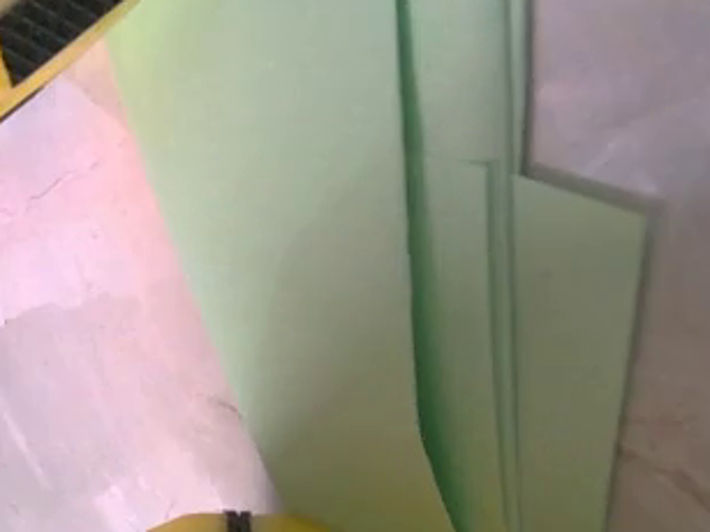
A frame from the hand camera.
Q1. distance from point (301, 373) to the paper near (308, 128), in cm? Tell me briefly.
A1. Roughly 2.4 cm in a straight line.

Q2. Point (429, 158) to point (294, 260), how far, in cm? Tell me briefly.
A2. My estimate is 1.9 cm.

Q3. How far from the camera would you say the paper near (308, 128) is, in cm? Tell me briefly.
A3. Close to 6.9 cm.

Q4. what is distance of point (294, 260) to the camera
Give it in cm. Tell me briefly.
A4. That's 7.7 cm.

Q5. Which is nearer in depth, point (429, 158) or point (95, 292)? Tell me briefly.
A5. Point (429, 158) is nearer.

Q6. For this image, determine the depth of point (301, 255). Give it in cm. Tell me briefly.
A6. About 7.6 cm from the camera.

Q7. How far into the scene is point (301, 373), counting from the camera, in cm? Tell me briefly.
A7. It's 8.2 cm away.

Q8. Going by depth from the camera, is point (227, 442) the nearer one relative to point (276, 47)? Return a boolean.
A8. False

